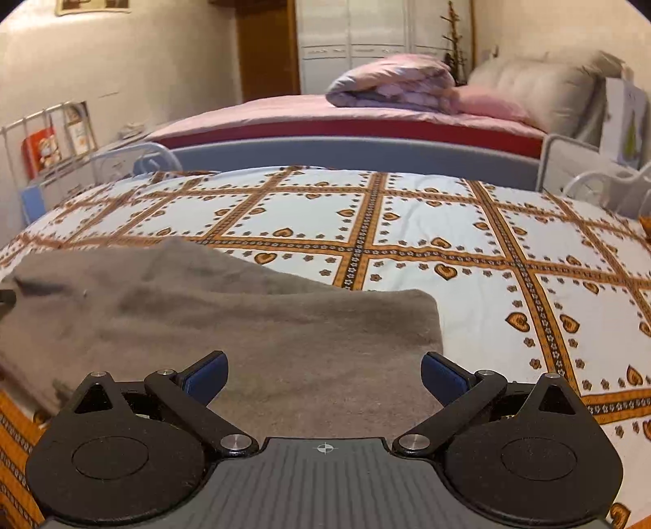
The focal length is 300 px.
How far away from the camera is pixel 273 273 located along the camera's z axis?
28.5cm

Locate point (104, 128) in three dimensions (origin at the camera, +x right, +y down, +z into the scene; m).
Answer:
(-1.945, -1.340, 1.889)

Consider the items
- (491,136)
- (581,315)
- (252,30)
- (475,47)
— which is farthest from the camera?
(252,30)

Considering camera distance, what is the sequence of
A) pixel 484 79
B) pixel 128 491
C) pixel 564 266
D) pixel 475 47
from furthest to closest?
1. pixel 475 47
2. pixel 484 79
3. pixel 564 266
4. pixel 128 491

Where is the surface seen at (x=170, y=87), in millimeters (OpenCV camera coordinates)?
(-1714, -2139, 2525)

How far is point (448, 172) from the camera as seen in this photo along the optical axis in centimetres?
102.7

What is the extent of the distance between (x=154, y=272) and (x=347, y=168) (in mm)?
952

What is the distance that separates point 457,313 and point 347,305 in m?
0.104

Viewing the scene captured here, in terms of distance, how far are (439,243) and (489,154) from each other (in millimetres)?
882

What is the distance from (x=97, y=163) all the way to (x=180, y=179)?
0.524 meters

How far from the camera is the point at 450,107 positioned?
106.6 cm

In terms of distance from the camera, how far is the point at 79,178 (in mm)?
1515

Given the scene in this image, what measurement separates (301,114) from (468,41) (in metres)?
3.101

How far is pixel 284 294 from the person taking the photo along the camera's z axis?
25.8 cm

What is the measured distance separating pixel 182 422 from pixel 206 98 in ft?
13.835

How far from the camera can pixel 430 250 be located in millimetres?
336

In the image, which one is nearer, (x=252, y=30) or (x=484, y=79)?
(x=484, y=79)

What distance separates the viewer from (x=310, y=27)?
2820mm

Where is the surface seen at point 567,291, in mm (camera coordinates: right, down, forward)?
(275, 12, 265)

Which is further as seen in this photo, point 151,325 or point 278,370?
point 151,325

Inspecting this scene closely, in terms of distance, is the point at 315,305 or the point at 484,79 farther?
the point at 484,79

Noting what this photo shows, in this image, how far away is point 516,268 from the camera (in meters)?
0.305

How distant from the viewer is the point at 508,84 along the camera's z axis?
125.2 centimetres
